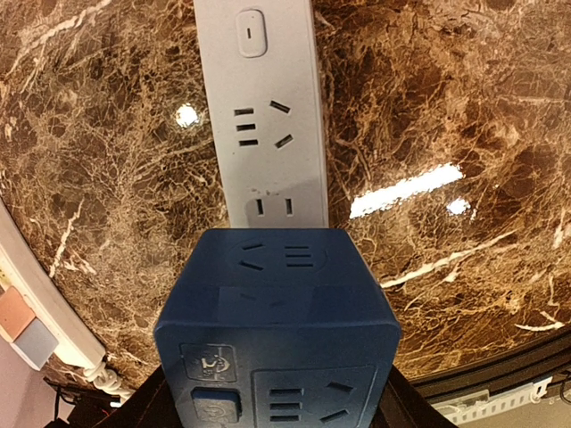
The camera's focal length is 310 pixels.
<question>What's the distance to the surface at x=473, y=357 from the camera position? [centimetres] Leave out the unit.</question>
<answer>19</answer>
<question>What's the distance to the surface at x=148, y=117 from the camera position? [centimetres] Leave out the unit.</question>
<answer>15</answer>
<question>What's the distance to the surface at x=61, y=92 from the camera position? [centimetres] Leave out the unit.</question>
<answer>15</answer>
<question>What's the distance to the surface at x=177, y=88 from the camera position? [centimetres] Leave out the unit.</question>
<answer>14</answer>
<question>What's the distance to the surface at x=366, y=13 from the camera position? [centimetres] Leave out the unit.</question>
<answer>11</answer>
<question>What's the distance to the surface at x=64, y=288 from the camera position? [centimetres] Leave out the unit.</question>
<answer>25</answer>
